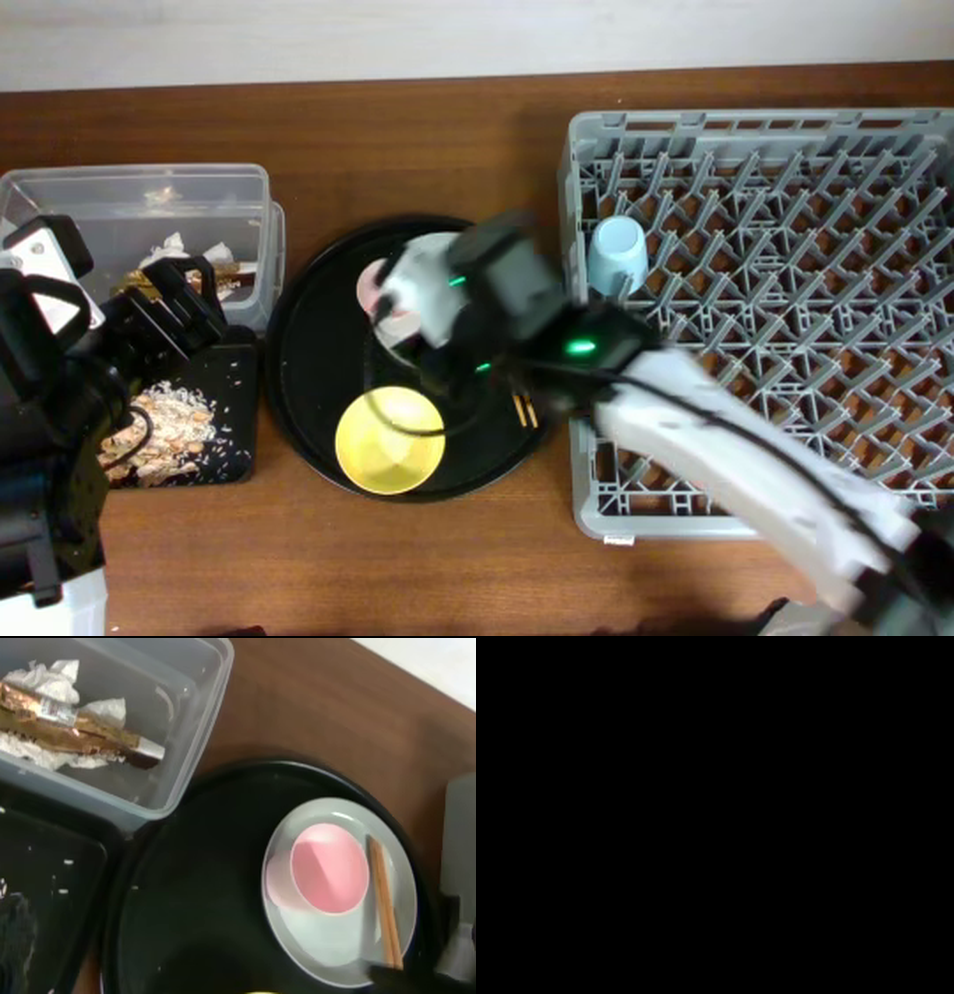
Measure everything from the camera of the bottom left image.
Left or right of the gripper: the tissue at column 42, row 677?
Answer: left
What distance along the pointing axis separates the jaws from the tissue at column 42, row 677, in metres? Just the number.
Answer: 0.302
